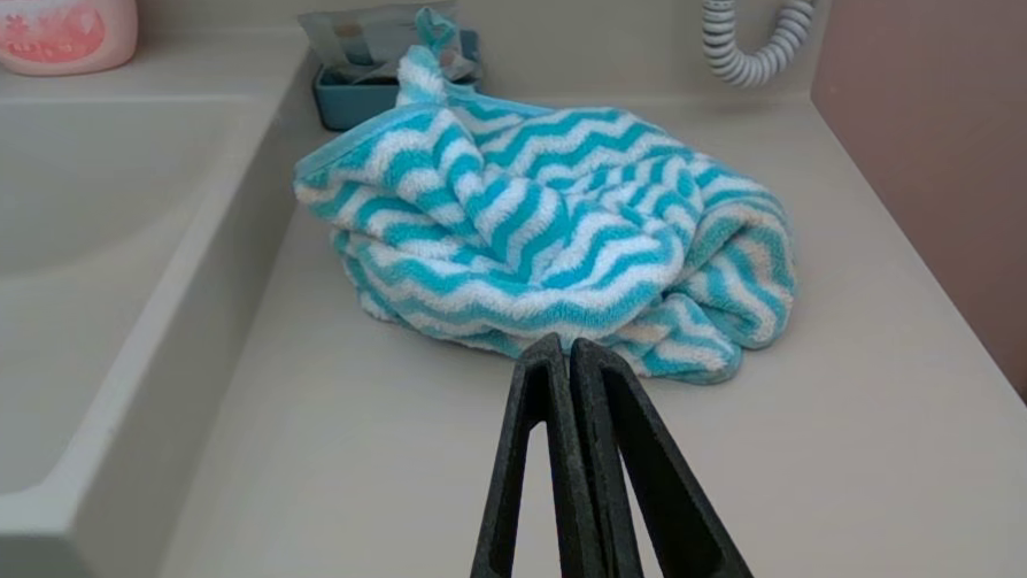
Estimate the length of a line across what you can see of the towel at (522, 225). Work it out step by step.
Actual size ≈ 21.7 cm
Opposite edges: (342, 133), (763, 348)
Size in pixels = √((763 - 342)² + (348 - 133)²) = 473 px
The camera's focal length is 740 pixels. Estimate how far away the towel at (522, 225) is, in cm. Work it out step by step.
Depth = focal length × actual size / size in pixels = 740 × 21.7 / 473 = 33.9 cm
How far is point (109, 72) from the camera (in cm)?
46.3
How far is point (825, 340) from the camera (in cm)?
36.8
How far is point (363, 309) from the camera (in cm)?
39.9
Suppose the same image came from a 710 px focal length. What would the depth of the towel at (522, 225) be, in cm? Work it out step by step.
Depth = focal length × actual size / size in pixels = 710 × 21.7 / 473 = 32.6 cm
